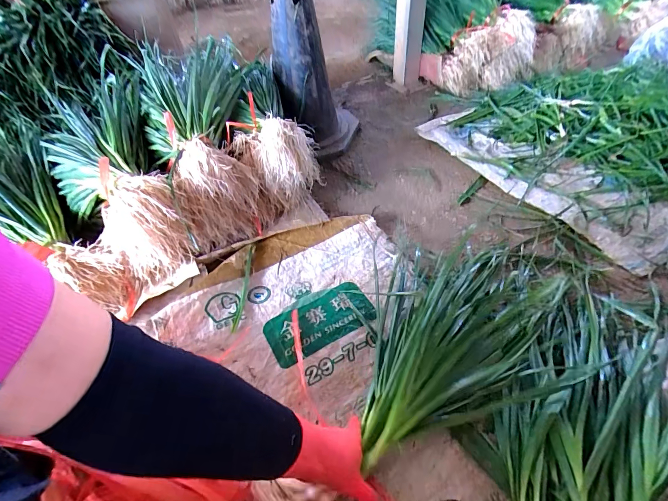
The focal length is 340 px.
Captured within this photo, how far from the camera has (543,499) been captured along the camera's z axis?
44.7cm

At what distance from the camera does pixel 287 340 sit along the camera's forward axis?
0.692 metres

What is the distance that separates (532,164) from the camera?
1.070m

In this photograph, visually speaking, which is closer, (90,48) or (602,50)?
(90,48)

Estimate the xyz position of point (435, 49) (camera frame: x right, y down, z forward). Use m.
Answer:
(0.431, -0.851, 1.453)

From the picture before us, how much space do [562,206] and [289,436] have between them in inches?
36.16

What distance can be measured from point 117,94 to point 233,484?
940 millimetres

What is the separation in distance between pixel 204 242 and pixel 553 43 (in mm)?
1722

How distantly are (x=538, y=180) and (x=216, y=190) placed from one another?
35.47 inches

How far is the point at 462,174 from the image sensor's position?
1.050 m

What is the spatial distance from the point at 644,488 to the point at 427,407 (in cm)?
28.0

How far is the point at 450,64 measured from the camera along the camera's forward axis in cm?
133.8

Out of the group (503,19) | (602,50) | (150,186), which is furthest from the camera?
(602,50)

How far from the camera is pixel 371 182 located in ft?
3.466

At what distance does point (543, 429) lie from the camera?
0.503 m

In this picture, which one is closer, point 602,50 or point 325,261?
point 325,261

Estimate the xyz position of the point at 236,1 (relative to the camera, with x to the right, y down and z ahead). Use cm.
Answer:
(-61.5, -156.3, 215.2)

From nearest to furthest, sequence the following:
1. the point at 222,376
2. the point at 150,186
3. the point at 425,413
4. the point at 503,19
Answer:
the point at 222,376, the point at 425,413, the point at 150,186, the point at 503,19

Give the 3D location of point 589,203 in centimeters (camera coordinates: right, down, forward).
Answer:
(67.7, -12.5, 90.9)

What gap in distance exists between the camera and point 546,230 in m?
0.864

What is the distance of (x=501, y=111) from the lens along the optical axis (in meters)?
1.232

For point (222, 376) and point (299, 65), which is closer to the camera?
point (222, 376)

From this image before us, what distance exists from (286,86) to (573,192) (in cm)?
89.5
